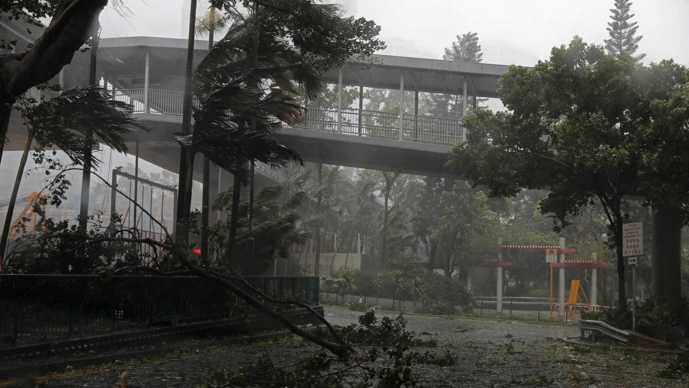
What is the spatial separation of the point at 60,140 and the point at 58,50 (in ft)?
18.6

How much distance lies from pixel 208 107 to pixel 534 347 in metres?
9.17

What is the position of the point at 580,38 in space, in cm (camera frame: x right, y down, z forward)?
(637, -418, 1798)

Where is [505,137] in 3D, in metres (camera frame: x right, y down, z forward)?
(4.64, -1.63, 19.27)

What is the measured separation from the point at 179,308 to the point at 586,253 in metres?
30.4

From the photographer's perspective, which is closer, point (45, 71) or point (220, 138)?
point (45, 71)

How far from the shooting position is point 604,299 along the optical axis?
113 feet

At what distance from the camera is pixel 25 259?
1187 centimetres

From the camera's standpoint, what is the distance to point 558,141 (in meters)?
18.4

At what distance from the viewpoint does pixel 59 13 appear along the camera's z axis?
940 cm

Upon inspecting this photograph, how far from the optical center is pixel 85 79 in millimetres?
31188

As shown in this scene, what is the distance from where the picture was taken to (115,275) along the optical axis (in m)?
10.5

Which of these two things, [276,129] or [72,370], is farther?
[276,129]

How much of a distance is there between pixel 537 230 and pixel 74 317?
53.5 metres

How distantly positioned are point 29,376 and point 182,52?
21021 mm

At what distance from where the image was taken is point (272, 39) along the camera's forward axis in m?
15.7

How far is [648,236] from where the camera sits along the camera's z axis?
43812 mm

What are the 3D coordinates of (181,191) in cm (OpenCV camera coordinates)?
(-411, -6, 1675)

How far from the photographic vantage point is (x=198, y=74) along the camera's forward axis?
18469mm

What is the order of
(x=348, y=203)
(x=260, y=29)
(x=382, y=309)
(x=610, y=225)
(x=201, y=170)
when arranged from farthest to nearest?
1. (x=348, y=203)
2. (x=201, y=170)
3. (x=382, y=309)
4. (x=610, y=225)
5. (x=260, y=29)

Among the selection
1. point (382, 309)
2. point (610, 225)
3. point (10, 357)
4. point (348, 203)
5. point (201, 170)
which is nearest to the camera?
point (10, 357)

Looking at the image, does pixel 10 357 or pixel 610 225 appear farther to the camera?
pixel 610 225

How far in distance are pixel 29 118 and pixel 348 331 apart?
274 inches
